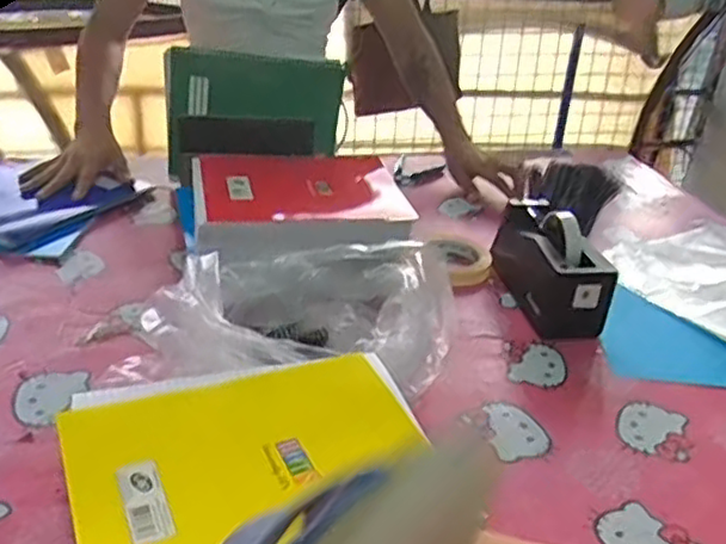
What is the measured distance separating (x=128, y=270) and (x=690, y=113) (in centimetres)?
204.3

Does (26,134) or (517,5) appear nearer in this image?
(26,134)

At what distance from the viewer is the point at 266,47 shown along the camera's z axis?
136.6 centimetres

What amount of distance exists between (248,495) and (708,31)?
2190mm

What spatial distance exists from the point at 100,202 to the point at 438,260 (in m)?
0.56

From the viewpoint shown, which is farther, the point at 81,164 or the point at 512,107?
the point at 512,107

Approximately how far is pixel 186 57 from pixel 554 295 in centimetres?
61.0

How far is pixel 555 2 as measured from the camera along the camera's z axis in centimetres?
204.1

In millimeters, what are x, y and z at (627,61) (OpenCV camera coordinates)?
(794, -633, 2207)

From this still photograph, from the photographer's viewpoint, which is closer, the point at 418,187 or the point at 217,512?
the point at 217,512

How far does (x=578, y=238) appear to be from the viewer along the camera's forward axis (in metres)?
0.87

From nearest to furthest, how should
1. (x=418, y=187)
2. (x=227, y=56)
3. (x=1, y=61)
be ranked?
(x=227, y=56), (x=418, y=187), (x=1, y=61)

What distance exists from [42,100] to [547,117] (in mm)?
1375

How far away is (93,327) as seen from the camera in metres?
0.80

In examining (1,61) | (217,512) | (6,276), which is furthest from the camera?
(1,61)

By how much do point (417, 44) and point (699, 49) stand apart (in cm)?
135.8

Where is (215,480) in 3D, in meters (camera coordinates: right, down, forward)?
(-0.101, 0.143, 0.505)

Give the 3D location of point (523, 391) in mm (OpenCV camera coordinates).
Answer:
(169, 126, 772)

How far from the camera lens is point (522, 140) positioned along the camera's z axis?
7.142 ft

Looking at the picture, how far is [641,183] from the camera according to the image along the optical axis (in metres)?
1.37

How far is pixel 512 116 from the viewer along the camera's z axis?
2.13 metres

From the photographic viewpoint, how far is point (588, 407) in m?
0.76

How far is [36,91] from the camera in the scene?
5.586 ft
